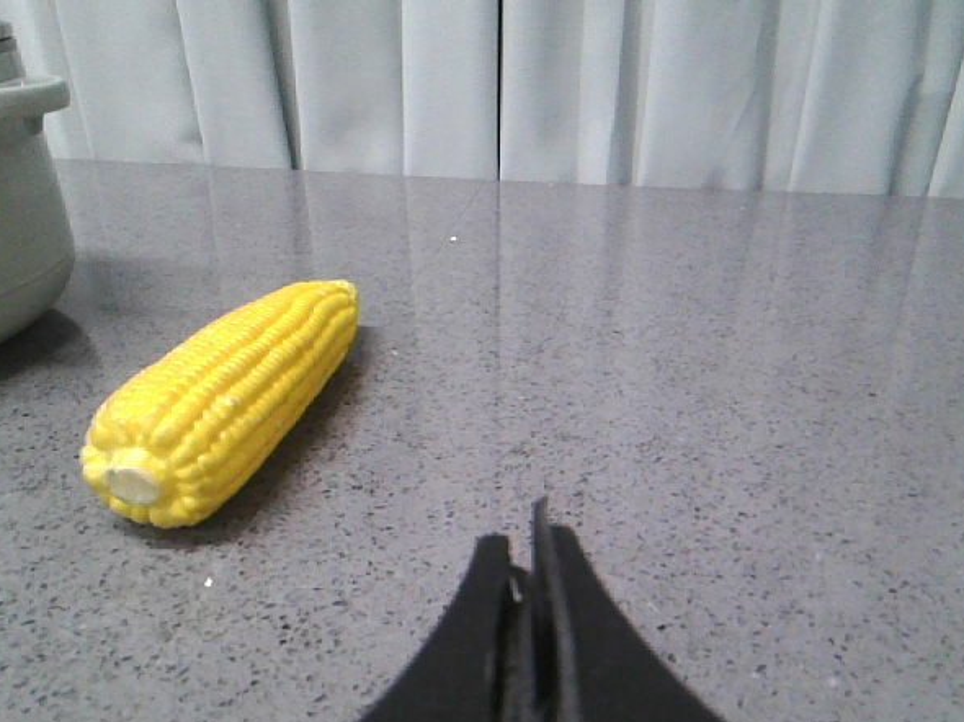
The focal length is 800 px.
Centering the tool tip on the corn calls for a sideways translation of 4.1 in to the left.
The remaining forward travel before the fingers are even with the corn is 5.0 in.
